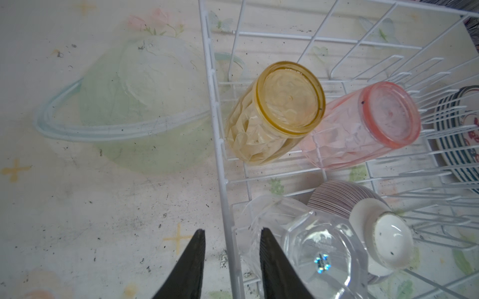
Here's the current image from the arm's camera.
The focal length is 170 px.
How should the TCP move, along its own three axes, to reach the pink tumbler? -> right by 124 millimetres / up by 35 millimetres / forward by 79 millimetres
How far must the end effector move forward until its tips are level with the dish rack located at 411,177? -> 175 millimetres
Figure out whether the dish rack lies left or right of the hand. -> right
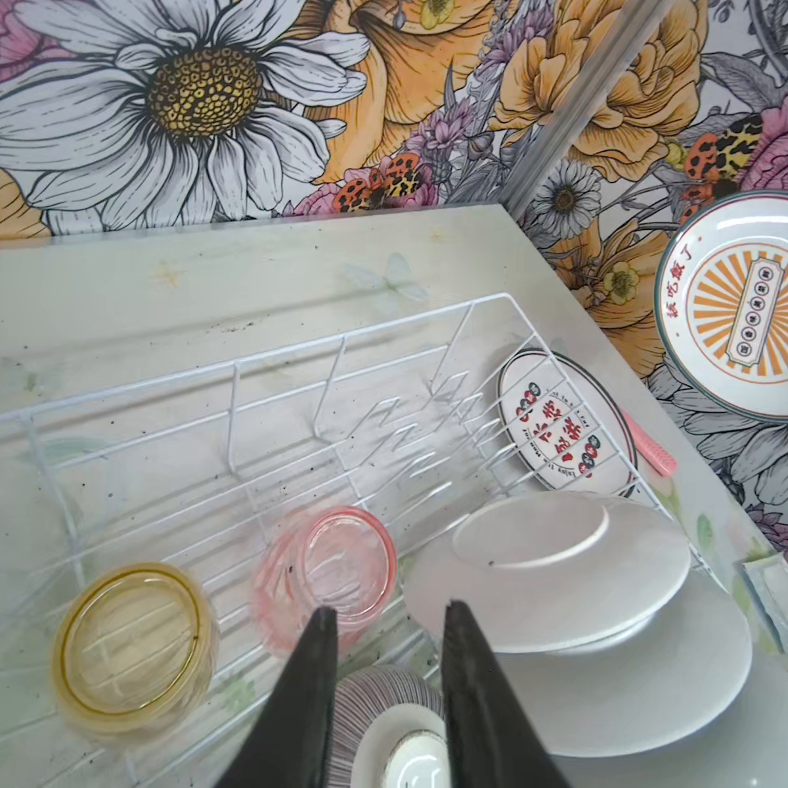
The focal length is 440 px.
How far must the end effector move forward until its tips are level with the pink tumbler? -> 119 millimetres
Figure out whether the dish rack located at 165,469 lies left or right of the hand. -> left
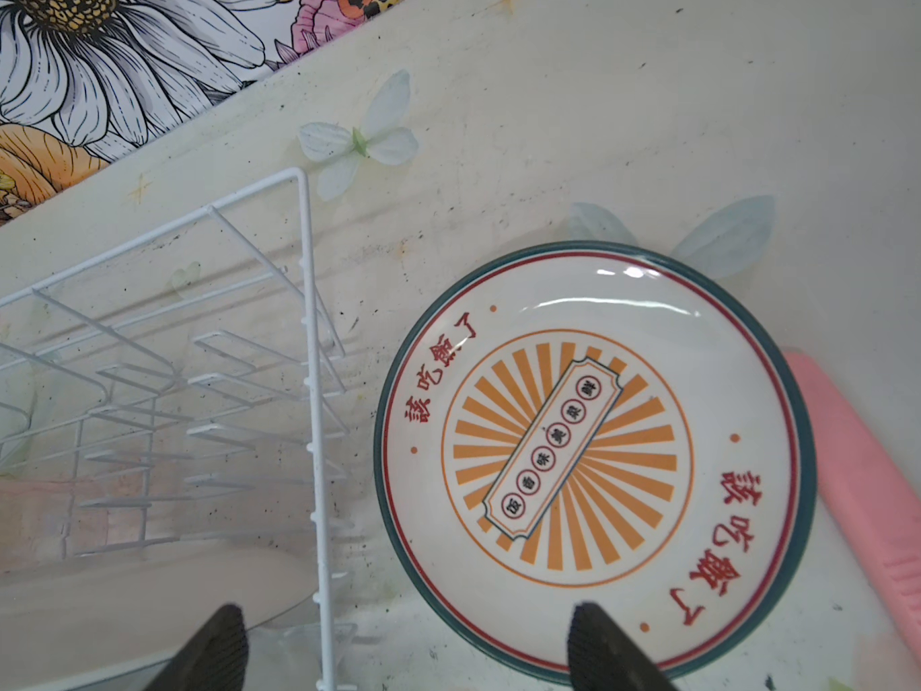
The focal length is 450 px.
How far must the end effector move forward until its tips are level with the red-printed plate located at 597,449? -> 122 millimetres
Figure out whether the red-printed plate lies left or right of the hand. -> right
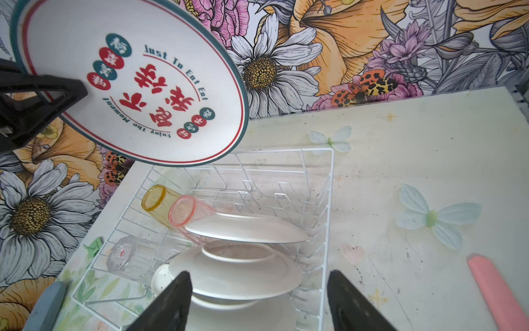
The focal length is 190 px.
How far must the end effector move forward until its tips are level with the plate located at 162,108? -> 164 millimetres
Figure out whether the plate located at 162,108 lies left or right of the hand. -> left
